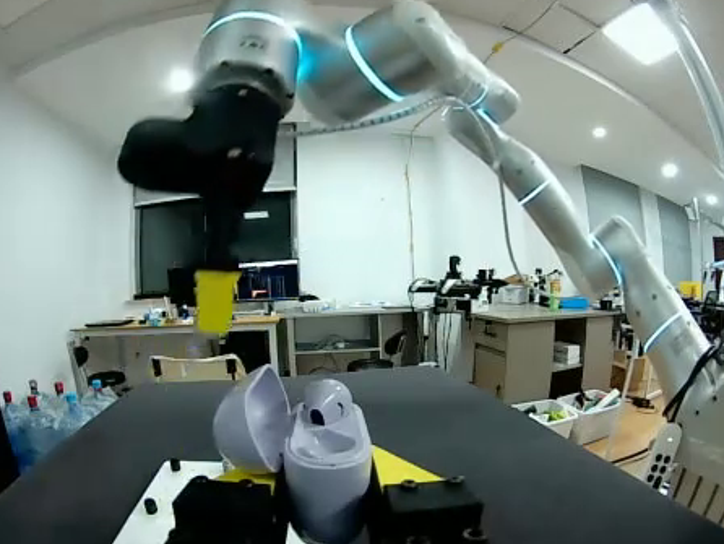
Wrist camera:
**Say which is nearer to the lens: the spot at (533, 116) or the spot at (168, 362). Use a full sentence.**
From the camera's viewpoint, the closer of the spot at (533, 116) and the spot at (168, 362) is the spot at (168, 362).

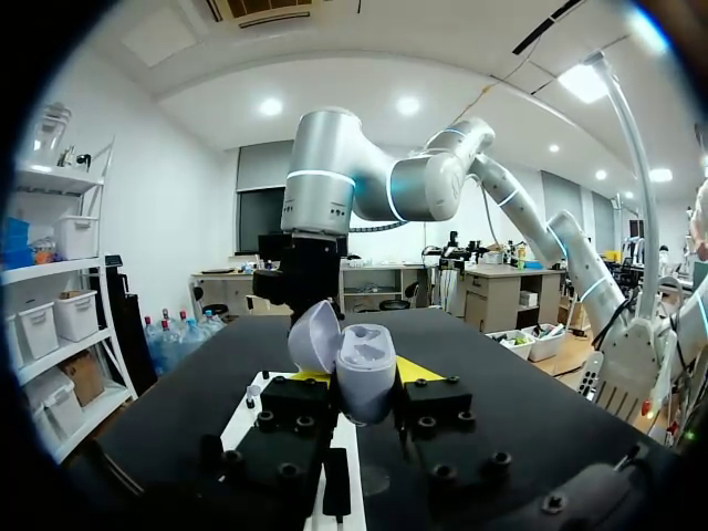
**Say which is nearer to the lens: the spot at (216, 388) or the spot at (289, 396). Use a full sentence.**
From the camera's viewpoint, the closer of the spot at (216, 388) and the spot at (289, 396) is the spot at (289, 396).

